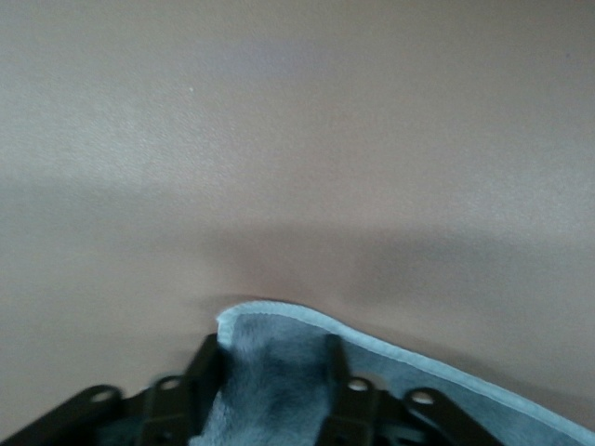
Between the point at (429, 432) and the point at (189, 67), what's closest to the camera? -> the point at (429, 432)
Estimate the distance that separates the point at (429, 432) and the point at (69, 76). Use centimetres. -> 18.3cm
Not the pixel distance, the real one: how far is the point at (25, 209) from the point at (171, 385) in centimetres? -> 10.0cm
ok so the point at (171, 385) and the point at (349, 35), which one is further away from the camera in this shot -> the point at (349, 35)
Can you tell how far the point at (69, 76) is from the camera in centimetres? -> 14.8cm
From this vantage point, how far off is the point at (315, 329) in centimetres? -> 14.8cm
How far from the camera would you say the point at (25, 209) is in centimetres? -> 15.0cm
